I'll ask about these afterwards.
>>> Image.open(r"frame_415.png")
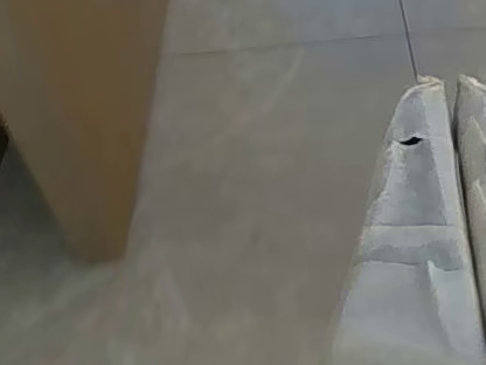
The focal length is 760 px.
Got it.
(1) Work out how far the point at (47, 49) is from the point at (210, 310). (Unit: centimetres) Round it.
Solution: 34 centimetres
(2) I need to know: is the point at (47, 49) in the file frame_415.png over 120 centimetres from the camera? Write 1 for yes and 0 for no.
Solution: 0
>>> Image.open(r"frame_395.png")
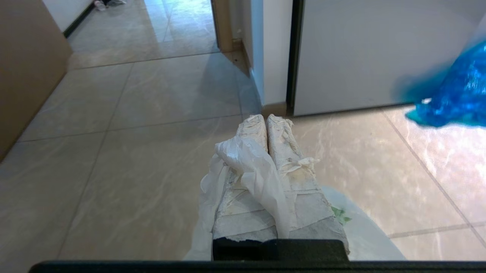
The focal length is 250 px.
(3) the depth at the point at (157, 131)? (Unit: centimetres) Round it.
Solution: 108 centimetres
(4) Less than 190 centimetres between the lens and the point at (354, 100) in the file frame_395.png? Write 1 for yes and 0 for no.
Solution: 1
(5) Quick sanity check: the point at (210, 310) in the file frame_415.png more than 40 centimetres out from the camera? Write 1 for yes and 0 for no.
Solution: 1
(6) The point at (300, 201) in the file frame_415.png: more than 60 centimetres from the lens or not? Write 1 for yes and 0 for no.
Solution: 1
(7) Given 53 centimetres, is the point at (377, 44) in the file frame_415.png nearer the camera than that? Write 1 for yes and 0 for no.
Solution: 0
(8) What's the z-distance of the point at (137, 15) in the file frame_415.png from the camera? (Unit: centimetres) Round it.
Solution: 116 centimetres
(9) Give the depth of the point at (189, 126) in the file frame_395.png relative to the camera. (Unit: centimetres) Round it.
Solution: 109 centimetres
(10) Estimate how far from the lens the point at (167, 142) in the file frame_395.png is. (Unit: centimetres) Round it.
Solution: 103 centimetres
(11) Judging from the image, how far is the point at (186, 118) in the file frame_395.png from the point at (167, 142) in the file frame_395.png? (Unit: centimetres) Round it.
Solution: 16 centimetres
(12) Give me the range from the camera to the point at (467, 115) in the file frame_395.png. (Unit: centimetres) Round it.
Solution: 101 centimetres
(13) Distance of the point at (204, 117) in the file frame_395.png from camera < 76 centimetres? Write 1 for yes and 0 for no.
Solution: 0
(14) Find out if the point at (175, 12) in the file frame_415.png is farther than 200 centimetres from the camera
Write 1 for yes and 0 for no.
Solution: 0
